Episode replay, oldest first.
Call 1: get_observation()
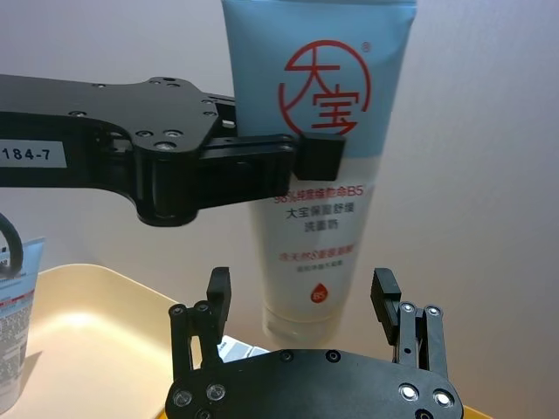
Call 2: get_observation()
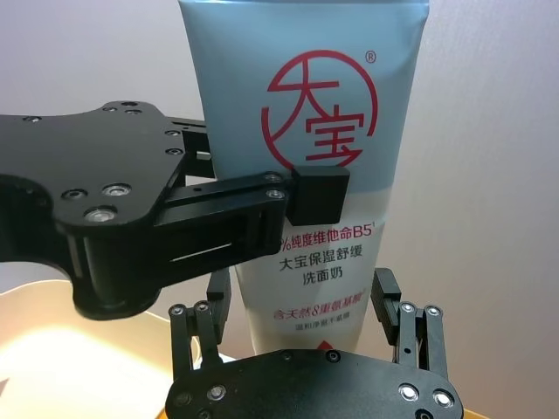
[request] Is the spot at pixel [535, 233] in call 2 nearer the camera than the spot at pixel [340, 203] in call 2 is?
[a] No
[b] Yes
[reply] [a]
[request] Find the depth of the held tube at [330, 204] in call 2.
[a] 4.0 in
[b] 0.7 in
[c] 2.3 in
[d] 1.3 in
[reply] [a]
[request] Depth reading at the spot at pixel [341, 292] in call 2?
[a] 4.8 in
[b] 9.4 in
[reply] [a]
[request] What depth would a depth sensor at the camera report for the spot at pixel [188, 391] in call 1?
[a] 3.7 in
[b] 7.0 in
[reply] [a]
